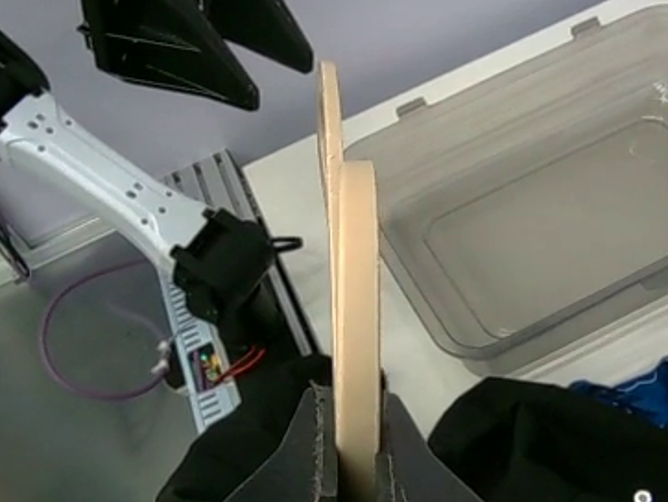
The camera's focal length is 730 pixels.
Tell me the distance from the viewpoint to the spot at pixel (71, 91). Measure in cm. Around 85.0 cm
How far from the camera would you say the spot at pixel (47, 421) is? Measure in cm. Around 75.9 cm
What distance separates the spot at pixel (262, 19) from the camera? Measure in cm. Around 39.6 cm
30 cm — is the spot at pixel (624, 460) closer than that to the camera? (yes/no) No
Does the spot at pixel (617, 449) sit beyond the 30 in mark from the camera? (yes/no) No
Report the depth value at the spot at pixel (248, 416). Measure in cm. Around 56.3 cm
